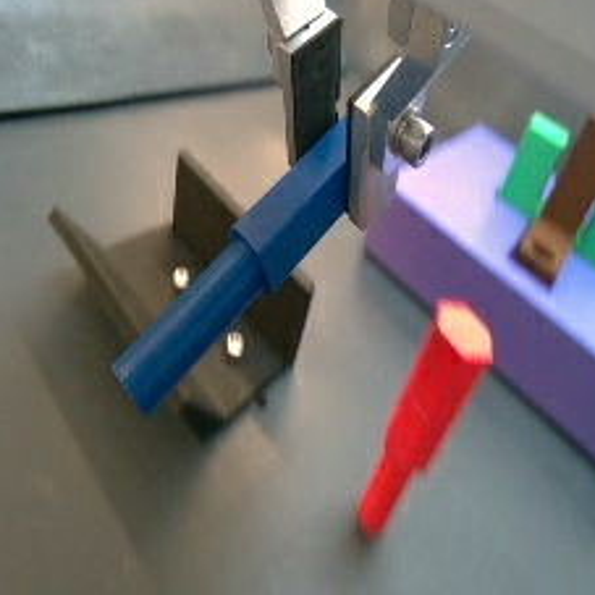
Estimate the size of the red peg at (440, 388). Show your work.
Actual span ≈ 9.2 cm
Edges: (386, 522), (473, 311)
Span in the image = √((473 - 386)² + (522 - 311)²) = 228 px
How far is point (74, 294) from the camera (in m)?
0.237
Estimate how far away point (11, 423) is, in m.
0.184
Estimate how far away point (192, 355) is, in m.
0.121
